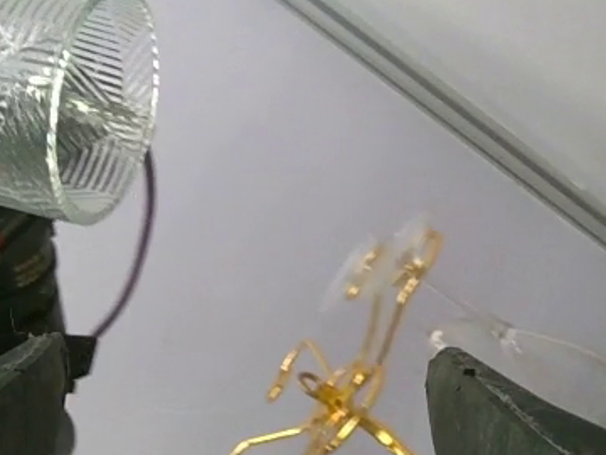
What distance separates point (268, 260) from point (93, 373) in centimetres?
22.1

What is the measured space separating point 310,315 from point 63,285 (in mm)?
266

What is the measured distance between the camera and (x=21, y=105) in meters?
0.210

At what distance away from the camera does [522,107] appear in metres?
0.763

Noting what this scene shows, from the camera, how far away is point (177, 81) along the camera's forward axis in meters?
0.783

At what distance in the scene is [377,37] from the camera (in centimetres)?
81.0

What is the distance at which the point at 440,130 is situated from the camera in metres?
0.833

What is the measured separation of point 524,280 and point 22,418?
2.568 feet

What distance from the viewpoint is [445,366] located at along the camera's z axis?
136 millimetres

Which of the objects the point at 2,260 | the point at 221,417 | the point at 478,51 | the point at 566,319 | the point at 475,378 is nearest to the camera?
the point at 475,378

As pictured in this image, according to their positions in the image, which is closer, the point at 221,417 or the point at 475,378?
the point at 475,378

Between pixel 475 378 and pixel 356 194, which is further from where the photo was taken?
pixel 356 194

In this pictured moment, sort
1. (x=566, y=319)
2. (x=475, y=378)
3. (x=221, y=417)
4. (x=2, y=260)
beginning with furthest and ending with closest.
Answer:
(x=566, y=319), (x=221, y=417), (x=2, y=260), (x=475, y=378)

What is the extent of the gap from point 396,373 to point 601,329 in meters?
0.249

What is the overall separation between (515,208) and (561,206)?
5.0cm

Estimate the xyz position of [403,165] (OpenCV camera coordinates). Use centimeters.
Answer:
(11.0, -6.7, 82.3)

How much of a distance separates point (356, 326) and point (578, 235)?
0.931ft

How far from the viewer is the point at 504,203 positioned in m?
0.842

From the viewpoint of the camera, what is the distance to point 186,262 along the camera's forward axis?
0.774 meters

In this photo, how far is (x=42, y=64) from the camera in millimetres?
210

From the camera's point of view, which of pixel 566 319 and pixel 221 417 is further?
pixel 566 319

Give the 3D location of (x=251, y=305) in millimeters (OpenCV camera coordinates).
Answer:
(-56, 85, 783)

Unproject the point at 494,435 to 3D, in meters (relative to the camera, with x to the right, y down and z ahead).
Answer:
(0.028, 0.031, 0.107)
